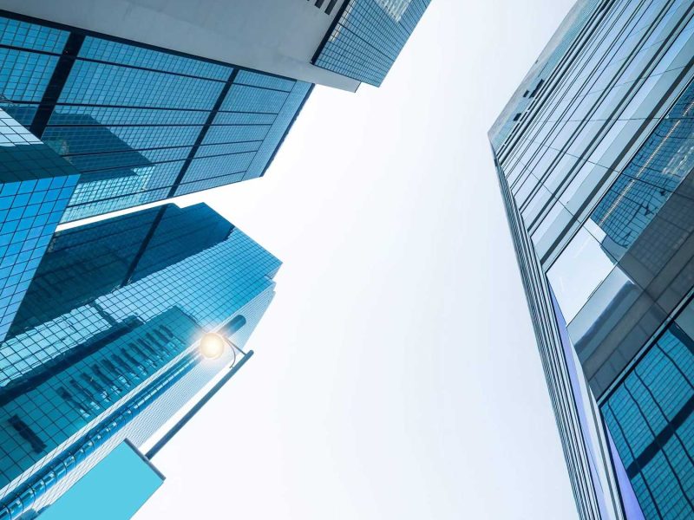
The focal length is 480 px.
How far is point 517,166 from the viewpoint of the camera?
31.5 m

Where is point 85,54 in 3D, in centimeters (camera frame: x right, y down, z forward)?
(-2489, -1960, 4528)

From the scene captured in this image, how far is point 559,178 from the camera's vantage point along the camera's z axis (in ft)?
67.5

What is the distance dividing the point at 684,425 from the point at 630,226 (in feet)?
17.4

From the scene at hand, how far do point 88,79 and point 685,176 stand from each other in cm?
5516

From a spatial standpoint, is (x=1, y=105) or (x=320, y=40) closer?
(x=1, y=105)

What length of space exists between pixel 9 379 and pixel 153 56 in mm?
54326

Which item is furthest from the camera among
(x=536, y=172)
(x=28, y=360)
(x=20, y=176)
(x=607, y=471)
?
(x=28, y=360)

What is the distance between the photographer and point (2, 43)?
36.5 metres

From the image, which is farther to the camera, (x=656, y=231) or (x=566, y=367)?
(x=566, y=367)

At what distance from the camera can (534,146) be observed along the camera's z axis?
29.0 meters

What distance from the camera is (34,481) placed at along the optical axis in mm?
70812

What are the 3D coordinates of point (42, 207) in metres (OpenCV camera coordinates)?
(-23.08, -3.98, 36.12)

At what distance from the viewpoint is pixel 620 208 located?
13.4 meters

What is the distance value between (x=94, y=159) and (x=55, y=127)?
43.0 ft

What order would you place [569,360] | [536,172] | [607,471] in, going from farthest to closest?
[536,172]
[569,360]
[607,471]

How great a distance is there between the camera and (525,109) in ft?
141

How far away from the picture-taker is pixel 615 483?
1309cm

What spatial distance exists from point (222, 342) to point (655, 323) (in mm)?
16274

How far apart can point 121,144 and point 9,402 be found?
4232cm

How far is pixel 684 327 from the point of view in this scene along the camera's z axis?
9.66 m

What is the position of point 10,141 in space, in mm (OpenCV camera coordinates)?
(-23132, -8149, 32750)

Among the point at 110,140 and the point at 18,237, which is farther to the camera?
the point at 110,140
